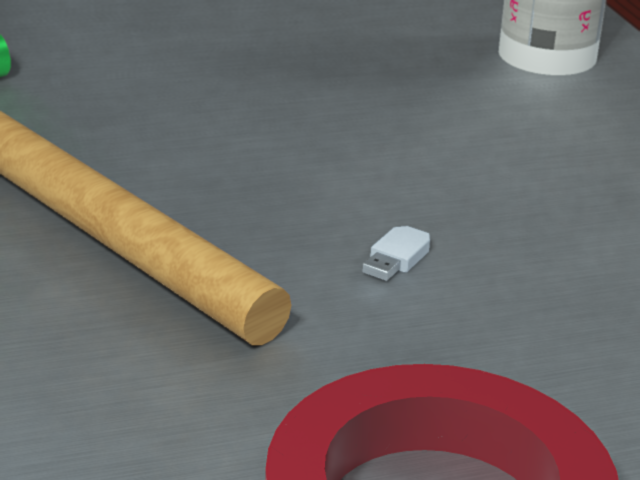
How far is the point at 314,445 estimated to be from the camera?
1.464ft

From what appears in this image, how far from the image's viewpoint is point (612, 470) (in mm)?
441

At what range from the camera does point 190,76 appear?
745mm

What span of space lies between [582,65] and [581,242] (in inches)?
7.44

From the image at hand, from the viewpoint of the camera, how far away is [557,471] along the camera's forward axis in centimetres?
44.2

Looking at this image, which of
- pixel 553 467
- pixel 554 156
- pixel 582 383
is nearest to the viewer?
pixel 553 467

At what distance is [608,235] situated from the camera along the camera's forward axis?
2.020 ft

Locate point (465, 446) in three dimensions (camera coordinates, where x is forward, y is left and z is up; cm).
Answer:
(47.9, -5.1, -7.3)

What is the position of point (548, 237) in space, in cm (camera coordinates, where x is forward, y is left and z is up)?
(61.2, -10.3, 0.1)

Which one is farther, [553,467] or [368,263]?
[368,263]

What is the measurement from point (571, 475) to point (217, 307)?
0.522ft

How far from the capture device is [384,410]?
46.9 cm

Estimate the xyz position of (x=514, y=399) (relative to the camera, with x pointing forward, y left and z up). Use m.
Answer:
(0.471, -0.067, -0.055)

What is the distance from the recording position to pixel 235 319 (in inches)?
20.56

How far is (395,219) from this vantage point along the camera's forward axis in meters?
0.621

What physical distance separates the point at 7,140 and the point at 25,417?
175mm

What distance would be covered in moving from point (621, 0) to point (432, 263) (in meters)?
2.416

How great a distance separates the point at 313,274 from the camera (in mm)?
579

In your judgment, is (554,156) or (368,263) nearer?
(368,263)

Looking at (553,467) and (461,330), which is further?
(461,330)

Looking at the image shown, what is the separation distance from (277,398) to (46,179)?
16.5 centimetres

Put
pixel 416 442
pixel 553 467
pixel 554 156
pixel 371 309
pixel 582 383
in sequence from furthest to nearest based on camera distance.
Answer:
1. pixel 554 156
2. pixel 371 309
3. pixel 582 383
4. pixel 416 442
5. pixel 553 467

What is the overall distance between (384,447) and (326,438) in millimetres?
36
